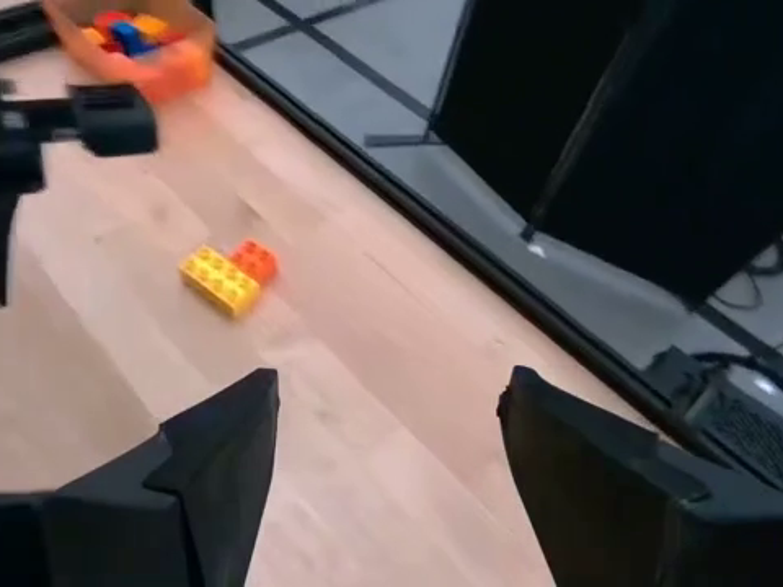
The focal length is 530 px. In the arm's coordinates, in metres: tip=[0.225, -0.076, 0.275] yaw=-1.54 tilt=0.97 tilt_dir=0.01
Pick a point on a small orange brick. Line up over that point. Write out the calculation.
Small orange brick: pixel (255, 258)
Spot straight below the gripper: (344, 578)
Error right in the image ≈ -0.080 m
Error up in the image ≈ 0.247 m
Image right, in the arm's axes = (cos(yaw), sin(yaw)) = (cos(-1.54), sin(-1.54)) = (0.031, -1.000)
Image up, in the arm's axes = (-sin(yaw), cos(yaw)) = (1.000, 0.031)
Move = error right × image right + error up × image up = -0.080 × (0.031, -1.000) + 0.247 × (1.000, 0.031) = (0.245, 0.088) m
Goal = tip + move = (0.225, -0.076) + (0.245, 0.088) = (0.470, 0.012) m
Distance to move = √(0.245² + 0.088²) = 0.260 m
Already lined up (within 0.02 m)? 0.260 ≥ 0.02, so no
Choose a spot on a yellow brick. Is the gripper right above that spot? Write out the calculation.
Yellow brick: pixel (221, 279)
Spot straight below the gripper: (344, 578)
Error right in the image ≈ -0.106 m
Error up in the image ≈ 0.221 m
Image right, in the arm's axes = (cos(yaw), sin(yaw)) = (cos(-1.54), sin(-1.54)) = (0.031, -1.000)
Image up, in the arm's axes = (-sin(yaw), cos(yaw)) = (1.000, 0.031)
Move = error right × image right + error up × image up = -0.106 × (0.031, -1.000) + 0.221 × (1.000, 0.031) = (0.218, 0.113) m
Goal = tip + move = (0.225, -0.076) + (0.218, 0.113) = (0.443, 0.037) m
Distance to move = √(0.218² + 0.113²) = 0.246 m
Lined up (within 0.02 m)? 0.246 ≥ 0.02, so no
